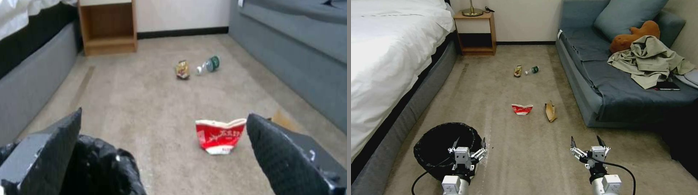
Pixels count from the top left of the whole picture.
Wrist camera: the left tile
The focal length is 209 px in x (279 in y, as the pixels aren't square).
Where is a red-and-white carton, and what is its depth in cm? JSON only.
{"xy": [218, 135], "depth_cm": 70.1}
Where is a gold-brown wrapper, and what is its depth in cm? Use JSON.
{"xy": [181, 69], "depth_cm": 125.1}
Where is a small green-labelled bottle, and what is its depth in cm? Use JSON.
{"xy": [209, 65], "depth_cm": 121.7}
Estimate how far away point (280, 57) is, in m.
1.096
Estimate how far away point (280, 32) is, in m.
1.074
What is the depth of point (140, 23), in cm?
183.8
